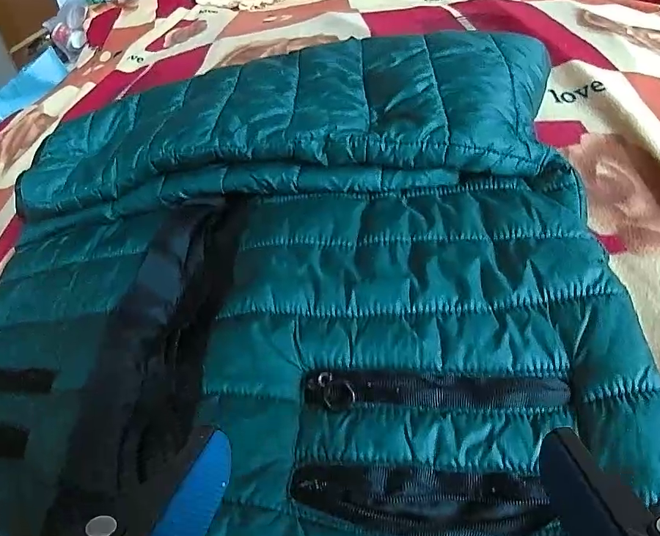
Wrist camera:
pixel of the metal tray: No metal tray visible.
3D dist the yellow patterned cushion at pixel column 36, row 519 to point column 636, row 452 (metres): Not found.
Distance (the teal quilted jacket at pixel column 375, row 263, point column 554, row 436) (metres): 0.135
